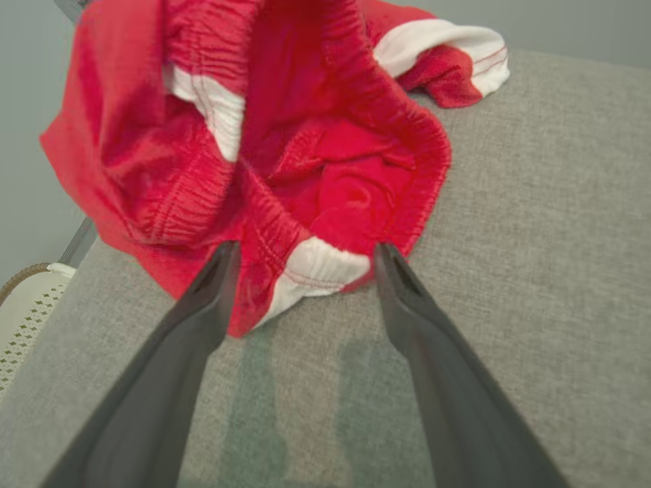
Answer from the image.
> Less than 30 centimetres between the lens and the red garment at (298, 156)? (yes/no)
yes
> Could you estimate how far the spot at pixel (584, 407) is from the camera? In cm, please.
about 9.6 centimetres
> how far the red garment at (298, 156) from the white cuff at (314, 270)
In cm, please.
about 4.3 centimetres
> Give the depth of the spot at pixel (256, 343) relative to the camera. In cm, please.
about 11.7 centimetres
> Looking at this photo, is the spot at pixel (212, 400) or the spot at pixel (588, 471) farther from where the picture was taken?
the spot at pixel (212, 400)
